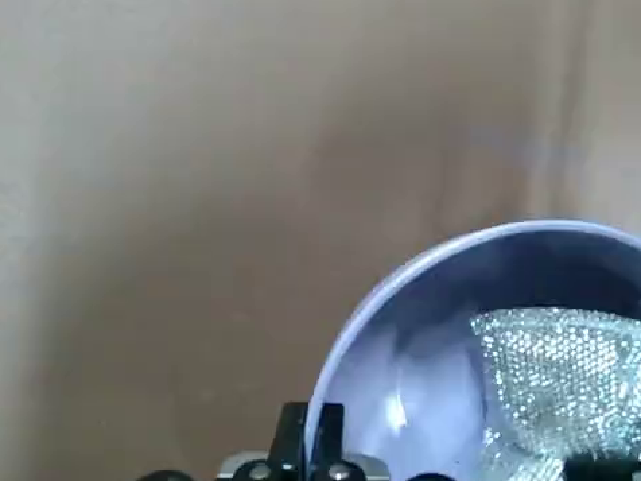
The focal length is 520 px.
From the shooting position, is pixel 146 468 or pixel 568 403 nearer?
pixel 568 403

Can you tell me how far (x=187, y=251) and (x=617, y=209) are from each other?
16.4cm

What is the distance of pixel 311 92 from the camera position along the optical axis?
183mm

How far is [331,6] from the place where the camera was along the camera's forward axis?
181mm

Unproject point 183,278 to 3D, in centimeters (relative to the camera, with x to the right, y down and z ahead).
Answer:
(-4.7, 1.3, 18.4)

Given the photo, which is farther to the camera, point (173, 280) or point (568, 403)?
point (173, 280)

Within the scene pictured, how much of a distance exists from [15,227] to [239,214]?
7.3cm

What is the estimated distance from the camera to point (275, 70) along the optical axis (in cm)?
18.1

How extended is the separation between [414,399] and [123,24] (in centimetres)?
15.7

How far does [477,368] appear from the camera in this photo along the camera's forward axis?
0.175 metres

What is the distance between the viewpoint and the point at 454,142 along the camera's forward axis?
7.48 inches

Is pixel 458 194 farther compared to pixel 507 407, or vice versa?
pixel 458 194

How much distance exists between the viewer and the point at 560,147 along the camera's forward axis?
7.68 inches

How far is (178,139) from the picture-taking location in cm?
17.9

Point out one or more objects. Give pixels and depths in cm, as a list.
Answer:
- silver sponge cloth [591,398]: 16.0 cm

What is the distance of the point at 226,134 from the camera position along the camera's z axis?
181 mm

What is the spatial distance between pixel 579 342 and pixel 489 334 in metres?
0.028

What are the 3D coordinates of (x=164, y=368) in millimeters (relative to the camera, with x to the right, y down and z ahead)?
(-55, 45, 186)
